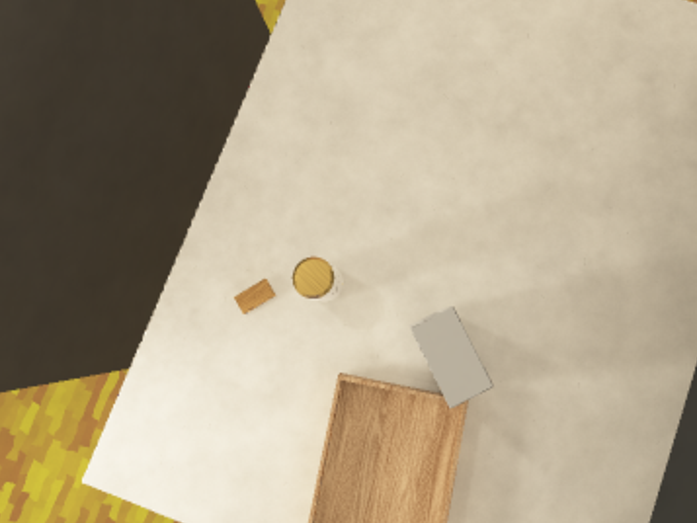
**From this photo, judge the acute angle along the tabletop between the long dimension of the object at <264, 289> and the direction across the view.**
31 deg

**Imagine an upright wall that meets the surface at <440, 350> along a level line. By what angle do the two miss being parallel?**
90 deg

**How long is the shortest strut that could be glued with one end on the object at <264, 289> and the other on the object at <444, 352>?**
19.6 centimeters

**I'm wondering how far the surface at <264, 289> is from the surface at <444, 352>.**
32.2 centimeters

